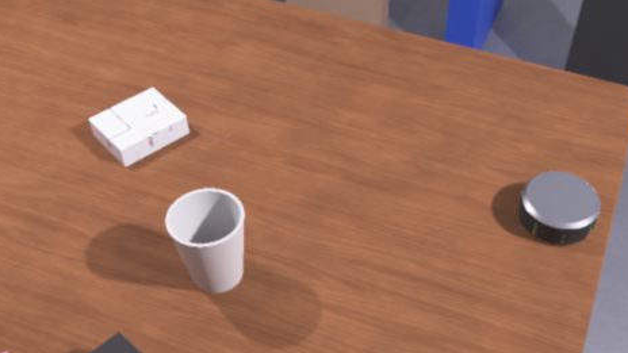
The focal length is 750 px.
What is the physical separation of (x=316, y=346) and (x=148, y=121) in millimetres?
356

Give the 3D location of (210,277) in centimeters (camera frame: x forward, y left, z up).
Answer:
(74.1, 10.0, -9.9)

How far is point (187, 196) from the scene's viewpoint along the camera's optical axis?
0.740m

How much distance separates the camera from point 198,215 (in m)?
0.759

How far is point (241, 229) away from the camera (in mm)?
718

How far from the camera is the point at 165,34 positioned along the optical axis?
3.530 ft

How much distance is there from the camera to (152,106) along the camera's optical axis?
3.045 ft

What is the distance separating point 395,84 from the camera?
987 mm

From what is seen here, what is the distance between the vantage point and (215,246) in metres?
0.700

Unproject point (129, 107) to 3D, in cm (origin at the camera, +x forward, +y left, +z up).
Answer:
(92.8, 21.7, 8.1)

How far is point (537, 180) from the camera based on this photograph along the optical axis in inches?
31.89

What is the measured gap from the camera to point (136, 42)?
1.065 meters

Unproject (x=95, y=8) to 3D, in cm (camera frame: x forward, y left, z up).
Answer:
(112.3, 30.7, 23.6)
